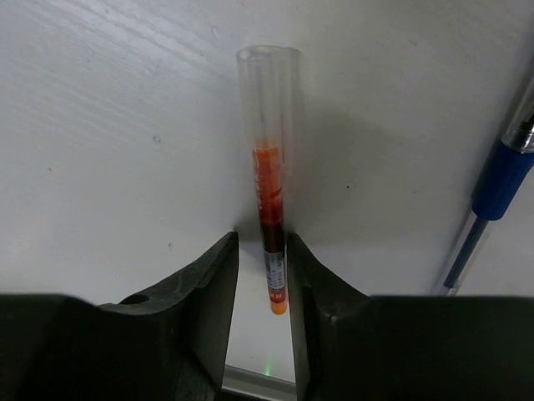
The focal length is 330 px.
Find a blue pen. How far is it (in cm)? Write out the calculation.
Position in the image: (511, 164)
Opposite edges: (480, 184), (511, 199)
Span in the image = sqrt((511 - 480)^2 + (199 - 184)^2) = 34 px
Actual span ≈ 1.1 cm
Depth = focal length * actual span / span in the image = 330 * 1.1 / 34 = 10.7 cm
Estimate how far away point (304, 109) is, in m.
0.099
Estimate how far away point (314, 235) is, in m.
0.140
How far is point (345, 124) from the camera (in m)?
0.102
